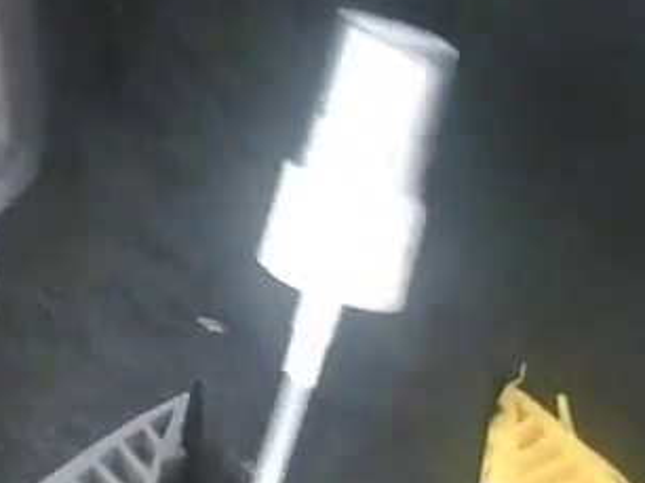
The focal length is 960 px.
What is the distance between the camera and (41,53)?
0.178 meters

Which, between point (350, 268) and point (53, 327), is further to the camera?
point (53, 327)

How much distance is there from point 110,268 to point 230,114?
3.8 cm

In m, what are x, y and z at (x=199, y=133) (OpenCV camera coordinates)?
(-0.023, -0.020, 0.177)

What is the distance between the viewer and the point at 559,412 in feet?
0.571

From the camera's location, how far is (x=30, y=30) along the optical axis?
174 mm

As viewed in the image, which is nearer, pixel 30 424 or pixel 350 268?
pixel 350 268

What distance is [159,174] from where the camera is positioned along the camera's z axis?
18.0cm

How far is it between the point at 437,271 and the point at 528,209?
0.019 meters

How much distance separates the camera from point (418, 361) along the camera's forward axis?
0.177 metres

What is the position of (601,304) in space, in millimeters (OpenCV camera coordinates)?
(49, 11, 170)

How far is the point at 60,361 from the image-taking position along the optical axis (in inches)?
7.47

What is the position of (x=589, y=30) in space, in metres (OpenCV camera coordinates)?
(0.044, -0.035, 0.163)

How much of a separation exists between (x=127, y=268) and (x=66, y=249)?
1.3 centimetres

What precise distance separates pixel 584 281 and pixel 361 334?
1.62 inches

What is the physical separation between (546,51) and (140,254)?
8.3cm

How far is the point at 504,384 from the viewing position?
17.6 centimetres

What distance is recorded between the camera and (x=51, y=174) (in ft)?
0.602

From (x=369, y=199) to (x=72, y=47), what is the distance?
0.218 ft

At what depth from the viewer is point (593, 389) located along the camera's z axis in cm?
17.3
